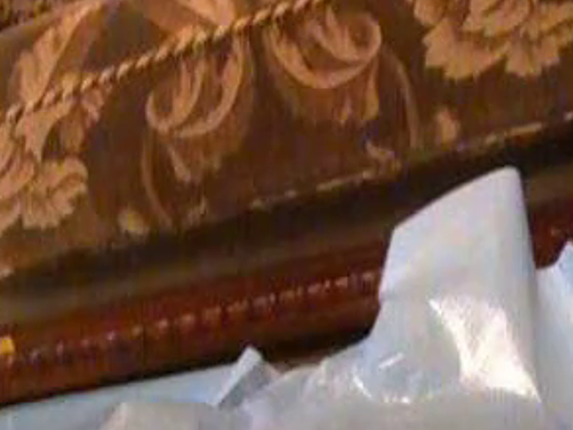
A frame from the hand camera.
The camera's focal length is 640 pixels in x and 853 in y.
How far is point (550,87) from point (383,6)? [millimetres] Around 206 mm.
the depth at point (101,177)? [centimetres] It's about 80.2 cm away.
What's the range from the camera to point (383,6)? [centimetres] Its depth is about 72.8 cm.
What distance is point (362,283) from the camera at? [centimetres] About 90.4 cm from the camera.
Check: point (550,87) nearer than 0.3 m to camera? Nope
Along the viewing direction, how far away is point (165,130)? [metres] Approximately 0.782 m.
